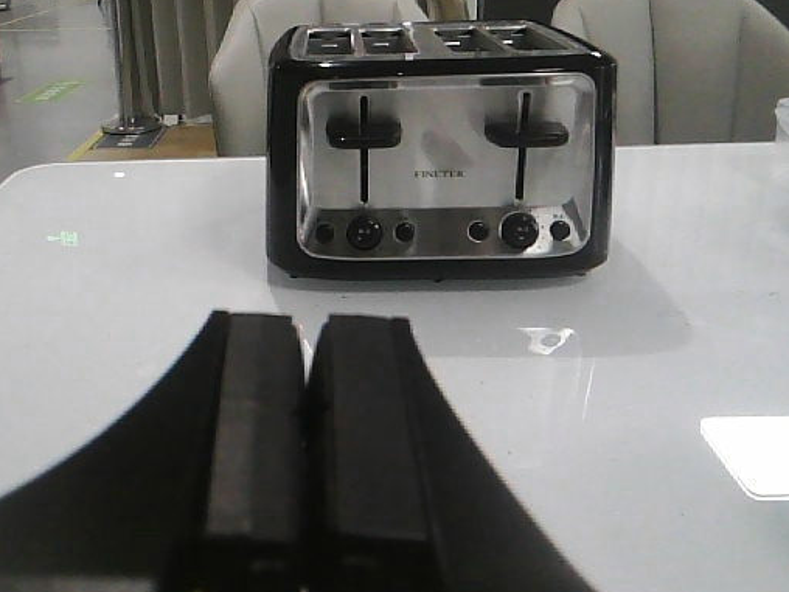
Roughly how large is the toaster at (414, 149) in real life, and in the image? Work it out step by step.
Physical size: about 25.2 cm
Opposite edges: (267, 149), (612, 149)
Size in pixels = 612 - 267 = 345 px
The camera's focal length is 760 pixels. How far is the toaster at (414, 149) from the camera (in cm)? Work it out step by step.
Depth = focal length * physical size / size in pixels = 760 * 25.2 / 345 = 55.5 cm
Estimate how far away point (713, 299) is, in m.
0.56
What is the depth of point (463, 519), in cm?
7.3
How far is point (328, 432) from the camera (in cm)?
8.6
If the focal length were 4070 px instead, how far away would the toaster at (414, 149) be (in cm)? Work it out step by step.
Depth = focal length * physical size / size in pixels = 4070 * 25.2 / 345 = 297.3 cm
